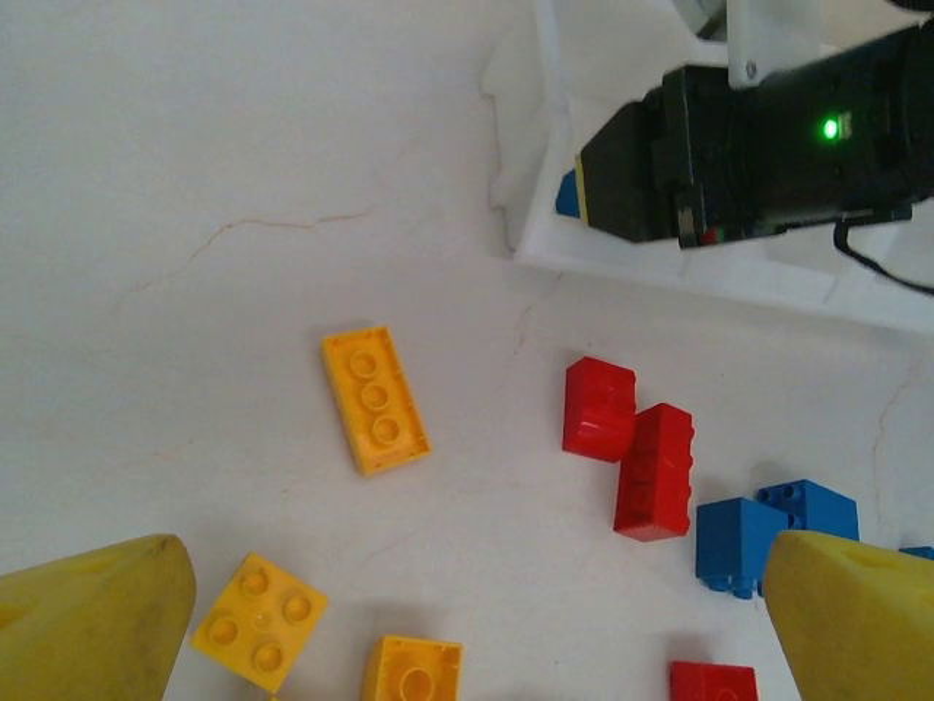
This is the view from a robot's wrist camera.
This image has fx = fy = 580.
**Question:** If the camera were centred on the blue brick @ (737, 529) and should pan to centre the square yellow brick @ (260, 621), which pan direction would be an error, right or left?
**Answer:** Right.

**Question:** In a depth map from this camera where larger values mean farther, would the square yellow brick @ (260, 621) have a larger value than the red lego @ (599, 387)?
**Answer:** No.

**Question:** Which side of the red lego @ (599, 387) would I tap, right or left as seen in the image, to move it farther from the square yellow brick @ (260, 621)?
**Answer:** Left.

